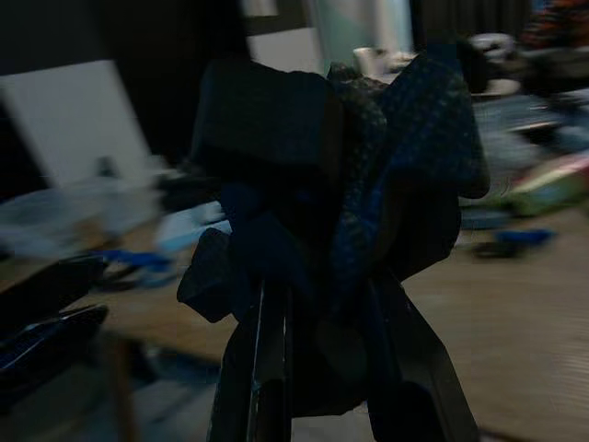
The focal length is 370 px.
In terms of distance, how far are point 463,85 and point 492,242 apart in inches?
14.27

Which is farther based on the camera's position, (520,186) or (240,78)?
(520,186)

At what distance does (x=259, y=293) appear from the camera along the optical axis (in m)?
0.080

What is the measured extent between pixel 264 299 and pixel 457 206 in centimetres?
5.1

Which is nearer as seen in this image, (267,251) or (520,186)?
(267,251)

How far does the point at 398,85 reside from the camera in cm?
8.4

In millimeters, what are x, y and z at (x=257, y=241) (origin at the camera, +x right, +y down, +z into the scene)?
(-9, 6, 86)

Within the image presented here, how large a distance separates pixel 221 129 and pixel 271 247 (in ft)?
0.091

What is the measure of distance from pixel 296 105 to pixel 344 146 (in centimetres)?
1.4

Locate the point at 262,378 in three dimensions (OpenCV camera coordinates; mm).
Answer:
(-6, 29, 65)

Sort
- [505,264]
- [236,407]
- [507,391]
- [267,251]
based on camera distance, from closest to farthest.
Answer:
1. [236,407]
2. [267,251]
3. [507,391]
4. [505,264]

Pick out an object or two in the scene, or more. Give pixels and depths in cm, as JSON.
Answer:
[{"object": "wad", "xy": [341, 202], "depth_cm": 7.9}]

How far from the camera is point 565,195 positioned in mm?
421

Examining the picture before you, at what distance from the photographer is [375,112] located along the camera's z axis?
0.079 metres

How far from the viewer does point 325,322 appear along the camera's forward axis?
0.280 feet

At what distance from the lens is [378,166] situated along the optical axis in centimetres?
7.8

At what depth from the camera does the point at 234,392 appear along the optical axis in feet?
0.209

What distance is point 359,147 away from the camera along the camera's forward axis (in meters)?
0.079
